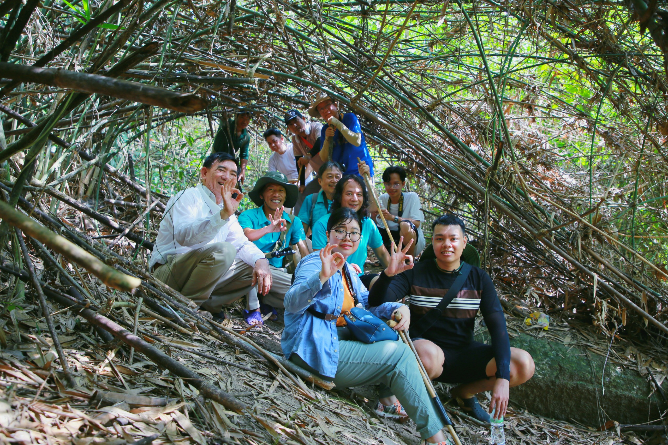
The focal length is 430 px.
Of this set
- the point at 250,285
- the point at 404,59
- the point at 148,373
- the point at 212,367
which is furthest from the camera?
the point at 404,59

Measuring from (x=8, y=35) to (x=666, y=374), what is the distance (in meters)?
4.12

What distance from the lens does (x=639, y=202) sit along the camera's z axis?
11.0 feet

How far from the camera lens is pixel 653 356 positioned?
328 centimetres

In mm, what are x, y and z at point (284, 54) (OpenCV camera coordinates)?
(-414, -1392, 3598)

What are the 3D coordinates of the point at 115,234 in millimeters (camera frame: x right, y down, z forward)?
(-1770, 98, 3520)

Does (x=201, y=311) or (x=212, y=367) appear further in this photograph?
(x=201, y=311)

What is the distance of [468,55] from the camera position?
3908 mm

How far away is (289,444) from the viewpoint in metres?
1.63

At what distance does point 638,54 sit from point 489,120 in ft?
3.58

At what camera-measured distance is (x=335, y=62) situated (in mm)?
4332

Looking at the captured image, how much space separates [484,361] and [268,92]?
3.20 m

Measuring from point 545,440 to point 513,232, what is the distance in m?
1.70

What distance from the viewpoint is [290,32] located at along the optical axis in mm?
3695

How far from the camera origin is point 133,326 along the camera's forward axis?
6.50 ft

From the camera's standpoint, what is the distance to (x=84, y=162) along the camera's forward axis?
3.65 metres

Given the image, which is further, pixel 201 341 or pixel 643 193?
pixel 643 193

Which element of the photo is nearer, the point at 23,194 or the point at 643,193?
the point at 23,194

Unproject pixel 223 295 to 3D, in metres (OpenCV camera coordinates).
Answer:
(-0.83, 0.55, 3.27)

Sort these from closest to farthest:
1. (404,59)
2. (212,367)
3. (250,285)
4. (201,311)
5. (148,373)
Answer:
(148,373), (212,367), (201,311), (250,285), (404,59)

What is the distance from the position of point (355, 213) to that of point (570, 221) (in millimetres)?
1450

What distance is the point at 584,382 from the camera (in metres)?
3.13

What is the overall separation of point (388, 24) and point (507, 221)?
75.1 inches
